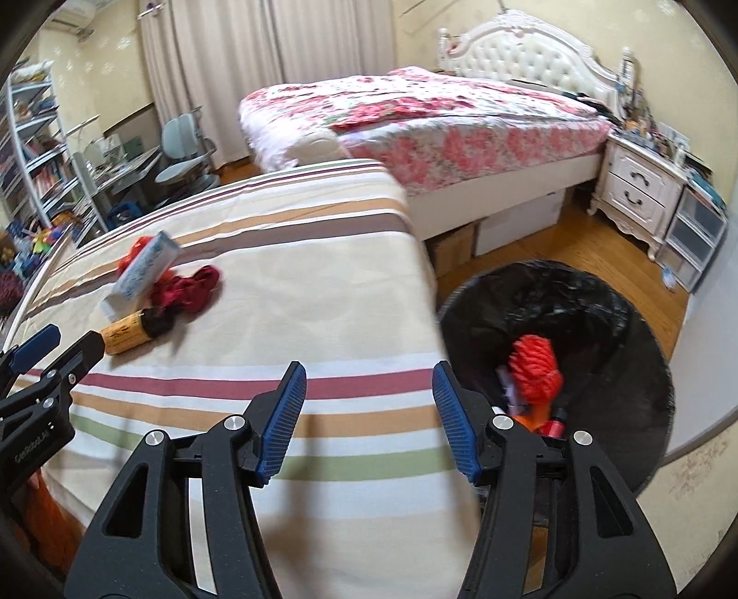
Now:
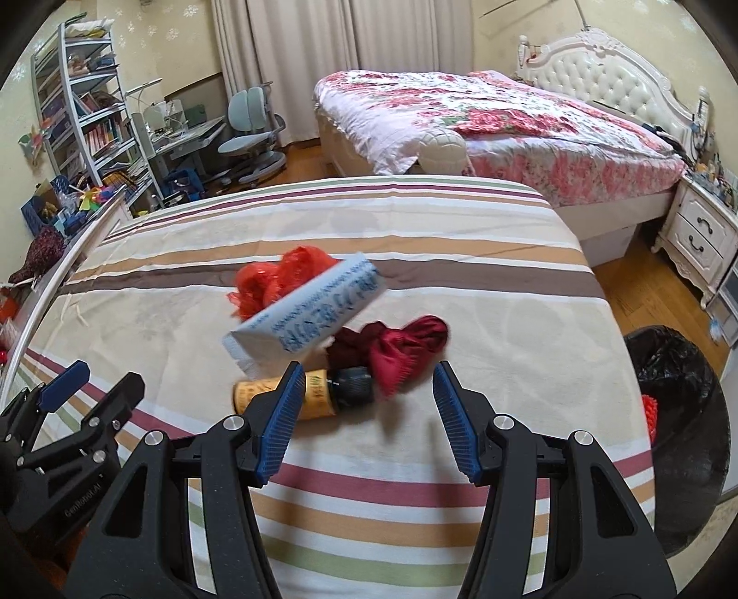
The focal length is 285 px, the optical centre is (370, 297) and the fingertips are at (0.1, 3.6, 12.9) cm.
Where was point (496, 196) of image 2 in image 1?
[332, 173]
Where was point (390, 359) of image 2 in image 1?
[171, 295]
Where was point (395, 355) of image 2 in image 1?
[174, 291]
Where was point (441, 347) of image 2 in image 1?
[210, 285]
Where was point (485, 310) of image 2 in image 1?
[265, 258]
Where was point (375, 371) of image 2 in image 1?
[163, 303]
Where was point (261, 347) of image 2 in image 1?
[117, 303]
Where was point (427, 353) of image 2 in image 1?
[199, 289]
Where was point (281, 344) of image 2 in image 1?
[123, 297]
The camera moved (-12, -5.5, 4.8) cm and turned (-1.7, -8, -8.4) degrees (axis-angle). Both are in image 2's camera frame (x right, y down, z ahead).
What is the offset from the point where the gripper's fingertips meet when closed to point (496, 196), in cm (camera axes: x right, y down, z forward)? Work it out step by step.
Same point in image 1: (332, 173)
Lens distortion: too large to triangulate
Depth by eye ≈ 27.6 cm
Right of the camera ≈ 13.9 cm
Down from the camera ≈ -11.1 cm
Offset = (right, down, depth) − fingertips = (13.9, -11.1, 27.6) − (0.1, 3.6, 12.9) = (13.8, -14.7, 14.7) cm
If I closed now, would that point be between the fingertips? no
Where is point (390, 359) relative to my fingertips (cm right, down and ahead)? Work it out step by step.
Same point in image 1: (171, 295)
Lens distortion: too large to triangulate
Depth by eye ≈ 13.0 cm
Right of the camera = (x − centre x) × depth / focal length = (390 − 370) × 13.0 / 285 = 0.9 cm
Down from the camera = (y − centre y) × depth / focal length = (359 − 297) × 13.0 / 285 = 2.8 cm
Offset = (right, down, depth) − fingertips = (0.9, 2.8, 13.0) − (0.1, 3.6, 12.9) = (0.8, -0.8, 0.1) cm
If I closed now, would that point be between the fingertips? yes
